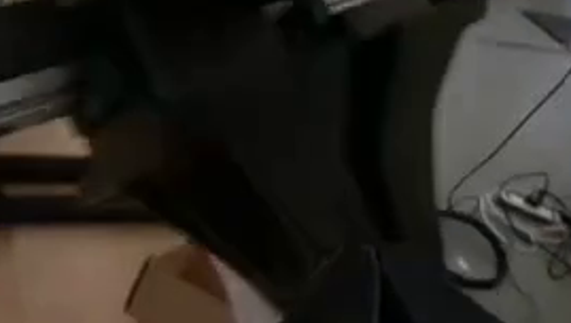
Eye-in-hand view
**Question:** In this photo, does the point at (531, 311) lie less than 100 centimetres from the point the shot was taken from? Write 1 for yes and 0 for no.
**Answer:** 0

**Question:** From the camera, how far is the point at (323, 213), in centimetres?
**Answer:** About 11.4 centimetres.

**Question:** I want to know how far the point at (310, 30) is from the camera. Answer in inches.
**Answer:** About 4.6 inches.

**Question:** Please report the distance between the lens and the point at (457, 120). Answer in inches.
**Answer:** About 108.4 inches.

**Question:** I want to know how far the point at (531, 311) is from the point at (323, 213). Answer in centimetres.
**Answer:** About 200.0 centimetres.

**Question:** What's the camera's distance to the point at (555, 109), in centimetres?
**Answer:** About 318.3 centimetres.

